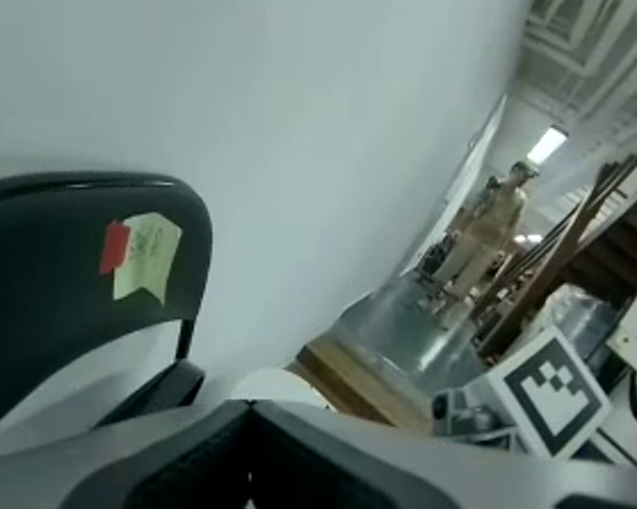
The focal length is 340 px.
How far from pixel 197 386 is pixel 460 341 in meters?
3.648

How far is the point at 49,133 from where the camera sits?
209 millimetres

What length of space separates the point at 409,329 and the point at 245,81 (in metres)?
2.847

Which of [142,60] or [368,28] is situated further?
[368,28]

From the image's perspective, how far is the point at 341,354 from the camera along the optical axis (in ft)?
6.585

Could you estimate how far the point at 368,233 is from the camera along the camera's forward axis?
4.630 ft

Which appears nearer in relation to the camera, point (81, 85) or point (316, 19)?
point (81, 85)

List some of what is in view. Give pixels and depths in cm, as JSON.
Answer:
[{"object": "chair", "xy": [3, 329], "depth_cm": 15.8}]

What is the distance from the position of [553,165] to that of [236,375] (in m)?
4.807

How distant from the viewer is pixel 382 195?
3.945 feet

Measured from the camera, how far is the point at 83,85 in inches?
8.28

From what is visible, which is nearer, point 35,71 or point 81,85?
point 35,71

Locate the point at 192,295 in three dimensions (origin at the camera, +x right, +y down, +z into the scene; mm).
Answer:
(-169, 58, 445)

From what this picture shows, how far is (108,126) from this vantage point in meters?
0.253

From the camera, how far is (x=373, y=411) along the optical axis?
1.734 meters

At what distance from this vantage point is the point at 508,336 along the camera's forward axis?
11.391ft

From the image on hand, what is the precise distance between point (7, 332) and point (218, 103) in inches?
11.83

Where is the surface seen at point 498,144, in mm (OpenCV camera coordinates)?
(2410, -1393, 4318)
